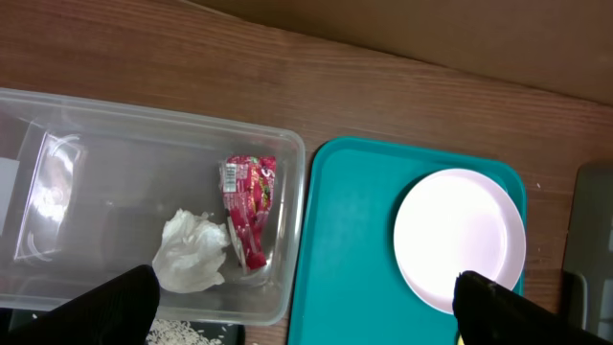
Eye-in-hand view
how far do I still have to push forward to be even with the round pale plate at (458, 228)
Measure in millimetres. approximately 280mm
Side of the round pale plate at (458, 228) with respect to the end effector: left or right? right
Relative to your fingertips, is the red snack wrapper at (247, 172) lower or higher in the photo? higher
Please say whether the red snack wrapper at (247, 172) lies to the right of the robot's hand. no
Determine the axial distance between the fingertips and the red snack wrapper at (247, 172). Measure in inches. approximately 10.4in
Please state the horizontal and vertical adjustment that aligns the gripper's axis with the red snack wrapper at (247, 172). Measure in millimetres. left by 72mm; down by 91mm
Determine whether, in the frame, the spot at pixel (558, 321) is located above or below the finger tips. below
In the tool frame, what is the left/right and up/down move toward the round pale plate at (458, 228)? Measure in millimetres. right by 208mm; down by 184mm
